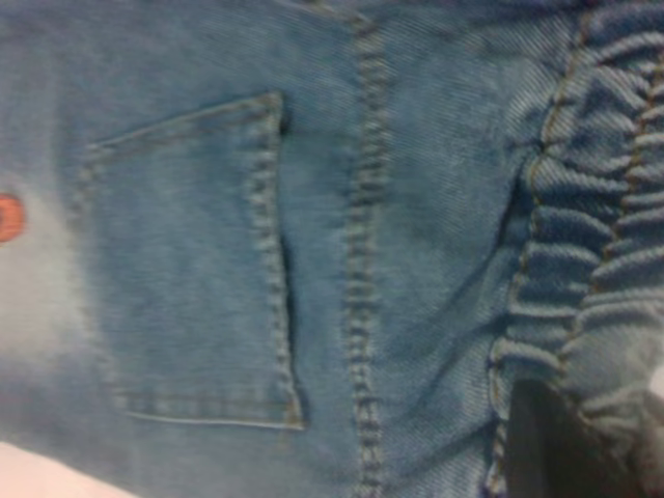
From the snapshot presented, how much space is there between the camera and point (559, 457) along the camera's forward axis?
0.096 m

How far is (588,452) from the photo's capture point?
97mm

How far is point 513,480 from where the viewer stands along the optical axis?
0.121 metres

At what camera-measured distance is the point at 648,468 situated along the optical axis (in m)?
0.093

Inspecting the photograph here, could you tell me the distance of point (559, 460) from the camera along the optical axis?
95mm
